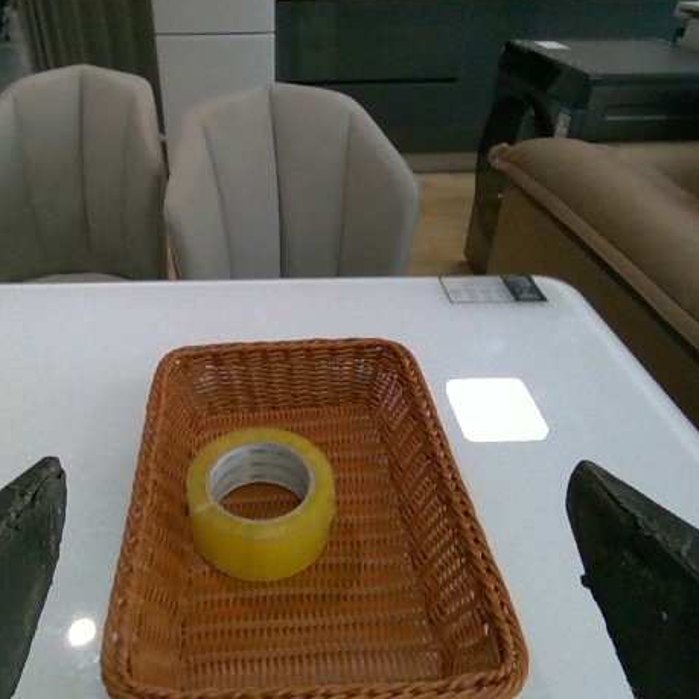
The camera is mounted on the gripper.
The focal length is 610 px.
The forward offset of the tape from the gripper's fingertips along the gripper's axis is 21 cm.
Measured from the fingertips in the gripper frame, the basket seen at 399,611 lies 9 cm to the right, 31 cm down and 20 cm forward.
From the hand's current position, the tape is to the left.
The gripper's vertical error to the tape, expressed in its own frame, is 26 cm down.
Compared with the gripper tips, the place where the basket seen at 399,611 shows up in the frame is lower.
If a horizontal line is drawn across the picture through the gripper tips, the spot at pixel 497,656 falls below it.
